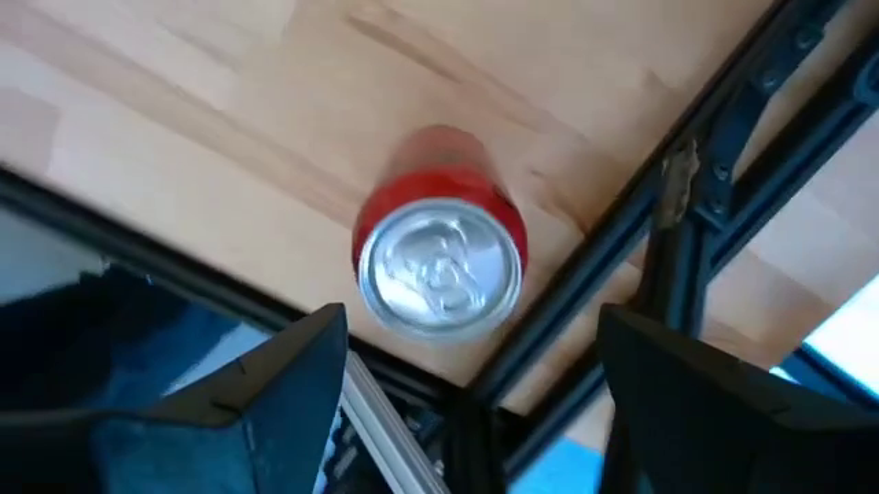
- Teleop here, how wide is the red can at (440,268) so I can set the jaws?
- around 6.2 cm
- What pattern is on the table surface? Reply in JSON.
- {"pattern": "wood grain"}
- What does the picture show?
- A wrist or gripper camera looks down at a drink can with a silver top and red sides on a light wooden surface, with dark metal bars nearby and gripper fingers at the bottom.
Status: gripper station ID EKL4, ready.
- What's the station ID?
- EKL4
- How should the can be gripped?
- Gently by its sides, without crushing it.
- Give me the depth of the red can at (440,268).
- around 16.0 cm
